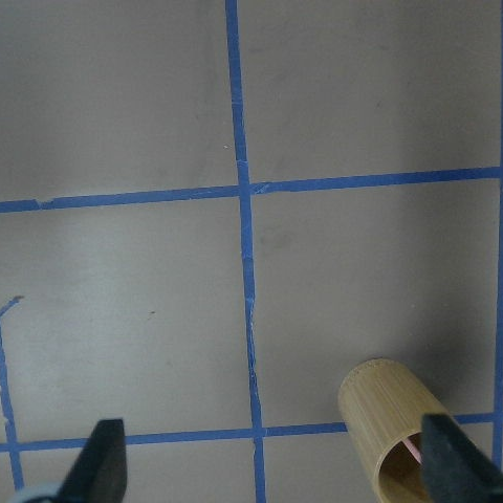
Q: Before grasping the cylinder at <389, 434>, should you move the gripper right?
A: Yes.
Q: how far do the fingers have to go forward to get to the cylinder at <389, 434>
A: Roughly 0.187 meters.
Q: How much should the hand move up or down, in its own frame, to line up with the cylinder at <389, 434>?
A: 0.093 meters down.
